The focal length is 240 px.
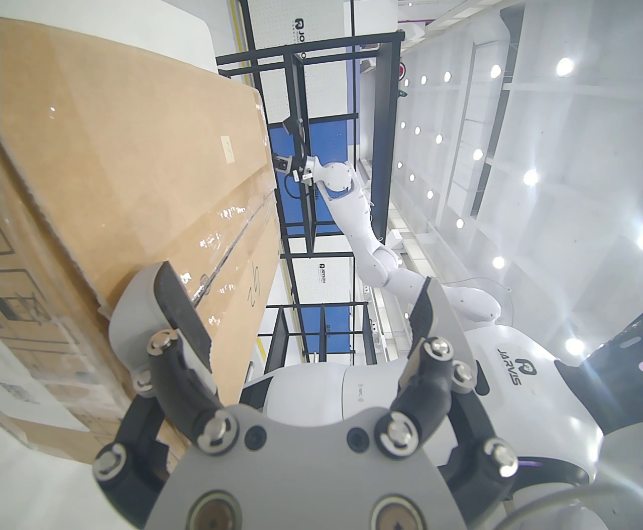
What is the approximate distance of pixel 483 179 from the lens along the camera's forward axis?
164.25 inches

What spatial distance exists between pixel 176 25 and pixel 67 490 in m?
0.651

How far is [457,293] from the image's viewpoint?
61.4cm

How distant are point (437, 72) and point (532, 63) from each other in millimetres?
2048

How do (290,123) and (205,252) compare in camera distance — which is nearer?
(205,252)

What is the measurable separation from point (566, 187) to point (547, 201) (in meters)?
0.289

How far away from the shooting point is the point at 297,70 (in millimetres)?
894

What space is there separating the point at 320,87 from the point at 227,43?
976 millimetres

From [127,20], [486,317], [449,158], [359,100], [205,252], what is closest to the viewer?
[205,252]

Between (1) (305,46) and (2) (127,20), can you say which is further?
(1) (305,46)

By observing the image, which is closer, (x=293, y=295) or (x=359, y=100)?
(x=359, y=100)

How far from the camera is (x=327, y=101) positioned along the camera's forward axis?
2559mm

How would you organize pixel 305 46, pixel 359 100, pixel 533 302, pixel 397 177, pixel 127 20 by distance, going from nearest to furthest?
pixel 127 20, pixel 305 46, pixel 359 100, pixel 533 302, pixel 397 177

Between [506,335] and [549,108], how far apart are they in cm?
440.0

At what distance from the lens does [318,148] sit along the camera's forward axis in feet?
9.431

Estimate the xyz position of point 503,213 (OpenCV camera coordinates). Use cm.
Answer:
(326.0, -93.7, 385.9)

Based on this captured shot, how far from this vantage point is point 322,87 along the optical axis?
2.483 metres

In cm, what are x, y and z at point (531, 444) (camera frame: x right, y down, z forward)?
(33.8, 26.4, 32.7)

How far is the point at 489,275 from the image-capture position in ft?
13.830

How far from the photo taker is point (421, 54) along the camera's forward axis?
4.860 metres

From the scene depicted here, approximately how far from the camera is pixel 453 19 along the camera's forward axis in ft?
11.678

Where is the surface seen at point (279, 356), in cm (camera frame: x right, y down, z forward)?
(-18.7, 58.8, 161.6)

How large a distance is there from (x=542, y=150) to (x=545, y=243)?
130.0 cm
